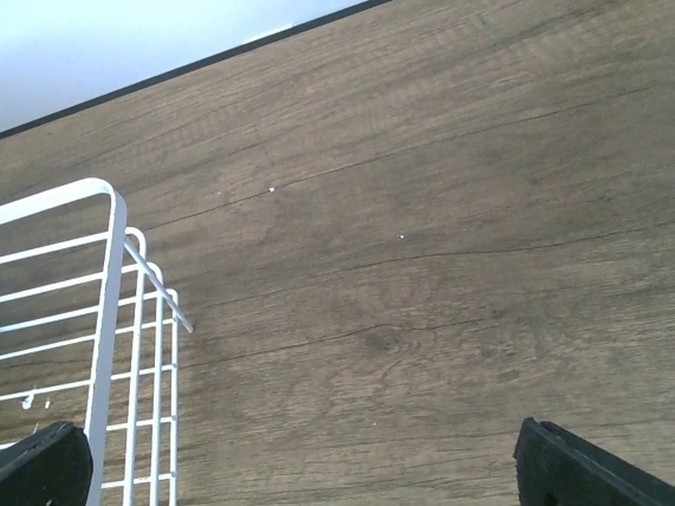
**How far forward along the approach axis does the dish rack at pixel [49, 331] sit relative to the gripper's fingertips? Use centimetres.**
Around 21.9 cm.

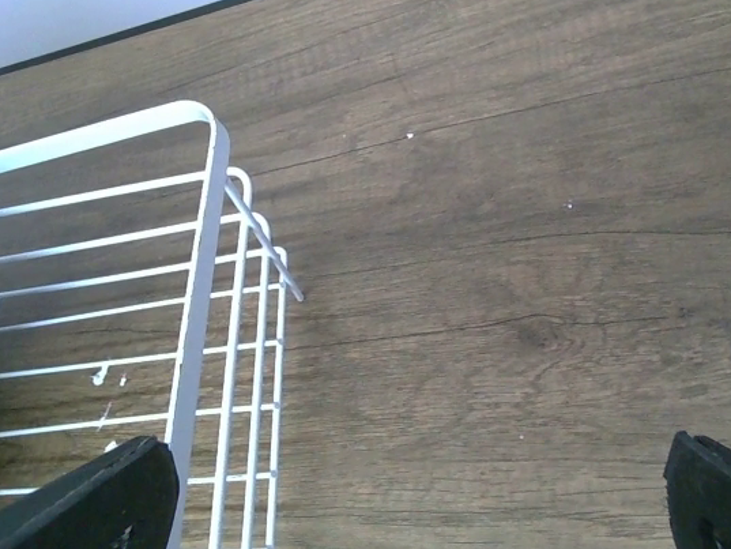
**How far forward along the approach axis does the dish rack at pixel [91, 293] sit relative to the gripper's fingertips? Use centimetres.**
Around 22.0 cm.

